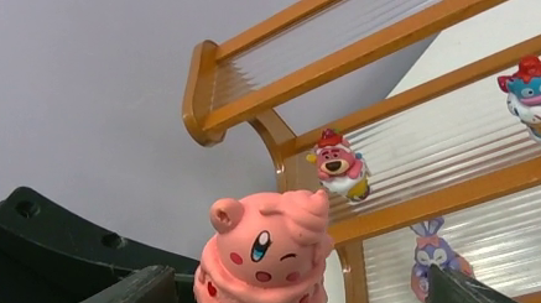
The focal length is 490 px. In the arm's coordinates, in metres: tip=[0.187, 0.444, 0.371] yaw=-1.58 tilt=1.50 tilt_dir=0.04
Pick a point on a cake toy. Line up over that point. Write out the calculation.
Cake toy: at (258, 287)
Spot straight below the gripper: (293, 257)
Gap right in the image ≈ -0.001 m
Gap up in the image ≈ -0.016 m
Image right, in the arm's axes = (cos(yaw), sin(yaw)) = (cos(-1.58), sin(-1.58)) = (-0.009, -1.000)
Image up, in the arm's axes = (-sin(yaw), cos(yaw)) = (1.000, -0.009)
Move = gap right × image right + gap up × image up = -0.001 × (-0.009, -1.000) + (-0.016) × (1.000, -0.009) = (-0.016, 0.001) m
New position = tip + move = (0.187, 0.444) + (-0.016, 0.001) = (0.171, 0.445) m
Distance to move = √((-0.016)² + 0.001²) = 0.016 m
Lined up to begin with (within 0.02 m)? 0.016 < 0.02, so yes
